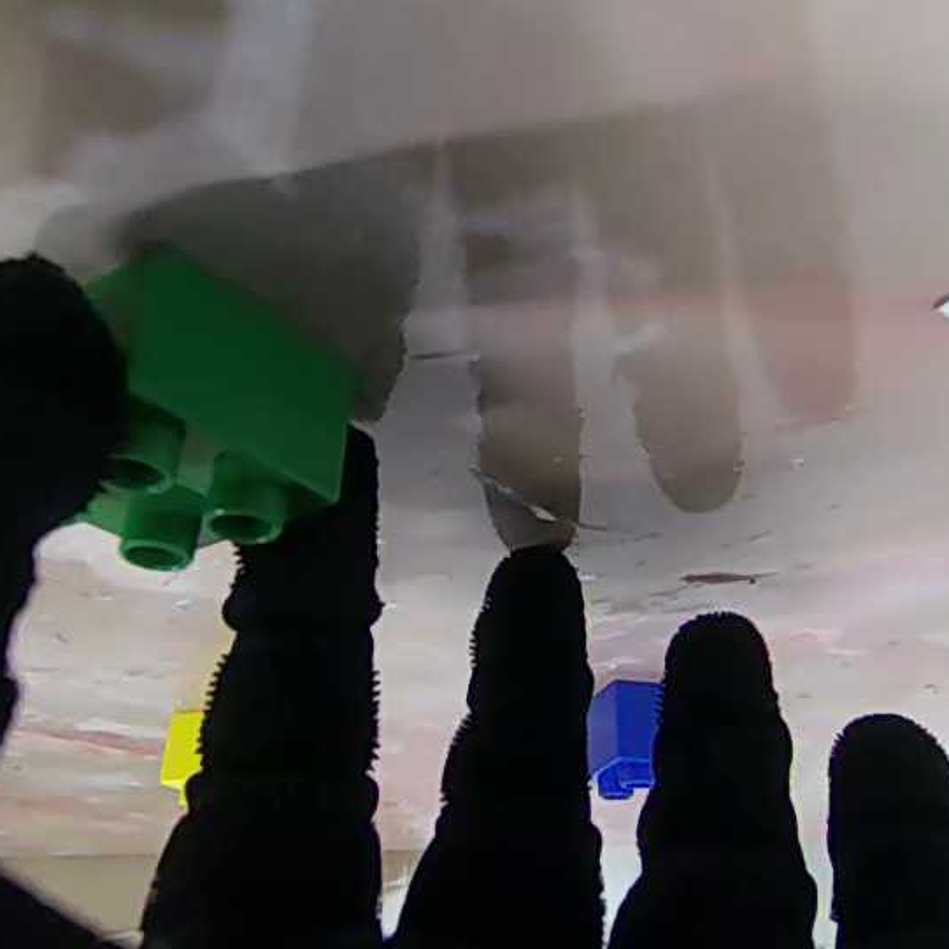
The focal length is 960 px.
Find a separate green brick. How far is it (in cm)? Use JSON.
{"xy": [232, 458], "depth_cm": 10.9}
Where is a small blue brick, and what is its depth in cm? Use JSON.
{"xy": [621, 716], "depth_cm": 24.2}
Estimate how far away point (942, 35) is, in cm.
8.5
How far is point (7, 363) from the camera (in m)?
0.08
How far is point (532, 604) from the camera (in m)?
0.15
